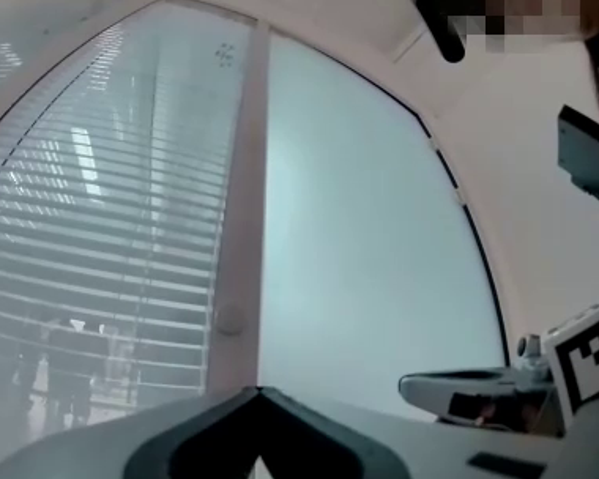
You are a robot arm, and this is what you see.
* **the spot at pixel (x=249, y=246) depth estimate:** 297 mm.
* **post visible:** Yes.
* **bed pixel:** Not in view.
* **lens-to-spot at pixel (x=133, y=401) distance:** 160 mm.
